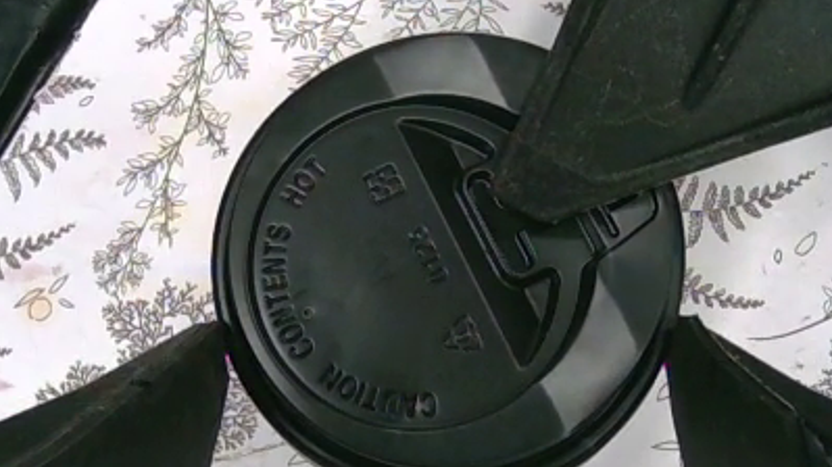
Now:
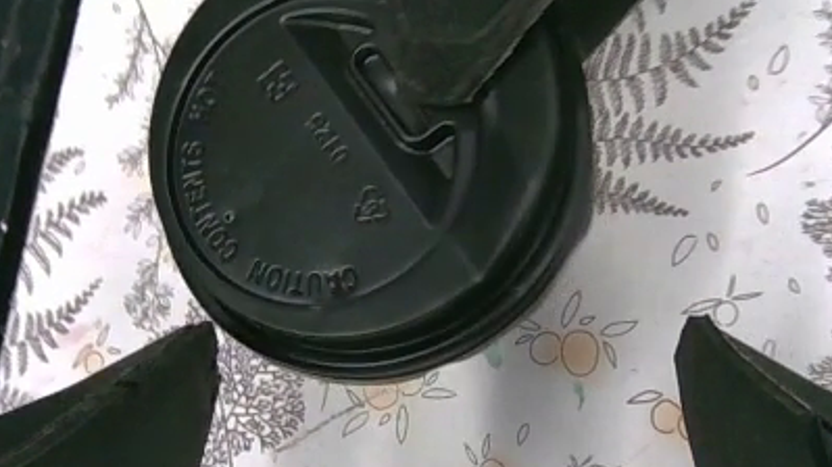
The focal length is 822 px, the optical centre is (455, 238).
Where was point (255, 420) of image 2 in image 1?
hidden
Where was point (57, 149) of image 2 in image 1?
[66, 73]
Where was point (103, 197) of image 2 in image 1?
[102, 140]
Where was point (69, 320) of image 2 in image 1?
[25, 255]
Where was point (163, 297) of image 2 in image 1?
[138, 265]
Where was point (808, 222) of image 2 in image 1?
hidden
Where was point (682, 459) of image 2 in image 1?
out of view
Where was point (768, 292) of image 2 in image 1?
hidden
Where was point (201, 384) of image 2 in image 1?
on the gripper
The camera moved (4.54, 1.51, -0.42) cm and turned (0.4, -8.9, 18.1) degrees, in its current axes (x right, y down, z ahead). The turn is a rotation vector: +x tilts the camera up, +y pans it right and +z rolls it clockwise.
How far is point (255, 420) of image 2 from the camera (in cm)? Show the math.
In image 1: hidden, so can't triangulate
Depth ≈ 25.7 cm
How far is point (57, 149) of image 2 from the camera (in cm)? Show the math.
In image 1: (66, 73)
Lens distortion: small
Without the rotation = (66, 73) rotated by (-0.4, 8.9, -18.1) degrees = (183, 191)
Disparity in x = 183 - 57 = 126 px
Pixels from centre = 183 - 455 = -272 px
Depth = (focal length × move right - pixels from centre × move ahead) / disparity = (822 × 4.54 - (-272) × (-0.42)) / 126 = (3731.88 - 114.24) / 126 = 3617.64 / 126 = 28.7 cm
